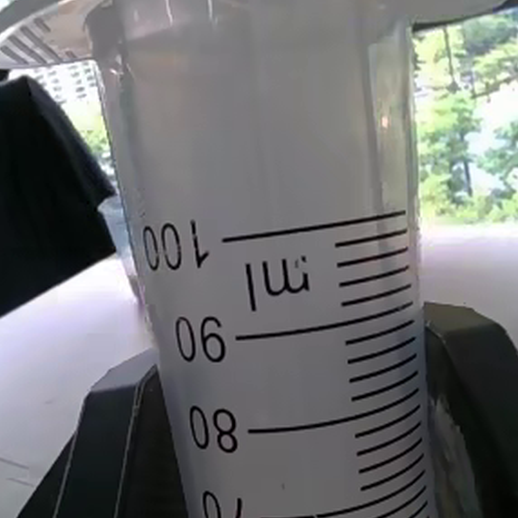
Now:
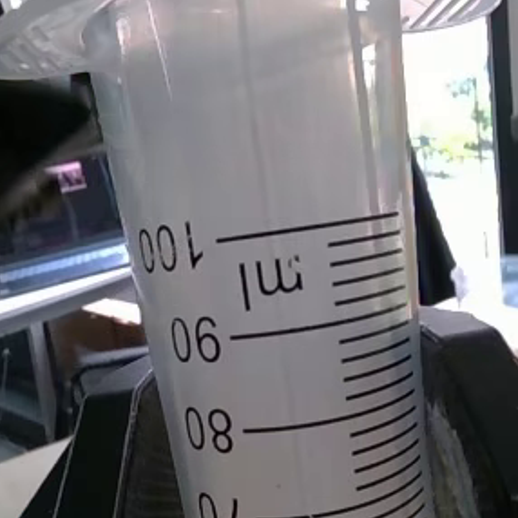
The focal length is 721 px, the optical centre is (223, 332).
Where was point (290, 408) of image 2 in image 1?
moved
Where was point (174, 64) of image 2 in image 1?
moved
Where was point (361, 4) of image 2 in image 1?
moved
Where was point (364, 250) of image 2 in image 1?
moved
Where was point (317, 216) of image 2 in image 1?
moved
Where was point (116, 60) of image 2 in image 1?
moved
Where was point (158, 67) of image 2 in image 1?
moved
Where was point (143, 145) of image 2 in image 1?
moved
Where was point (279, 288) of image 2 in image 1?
moved
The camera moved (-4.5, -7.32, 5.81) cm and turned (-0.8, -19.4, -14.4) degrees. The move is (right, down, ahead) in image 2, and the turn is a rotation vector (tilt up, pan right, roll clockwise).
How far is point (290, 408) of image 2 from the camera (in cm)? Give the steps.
Match in image 1: it moved, so can't triangulate
Depth by eye ~ 7.6 cm
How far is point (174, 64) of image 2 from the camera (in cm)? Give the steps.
Match in image 1: it moved, so can't triangulate
Depth by eye ~ 7.3 cm
